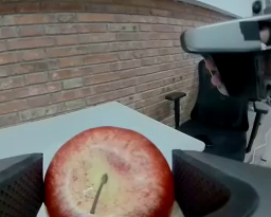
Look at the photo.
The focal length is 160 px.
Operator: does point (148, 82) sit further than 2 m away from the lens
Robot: Nope
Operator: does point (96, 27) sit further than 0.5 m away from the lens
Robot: Yep
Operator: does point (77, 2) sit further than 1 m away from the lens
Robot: Nope
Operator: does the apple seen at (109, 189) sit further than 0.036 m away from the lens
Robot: Yep
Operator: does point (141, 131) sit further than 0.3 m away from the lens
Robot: Yep
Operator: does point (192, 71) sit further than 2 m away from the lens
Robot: Nope
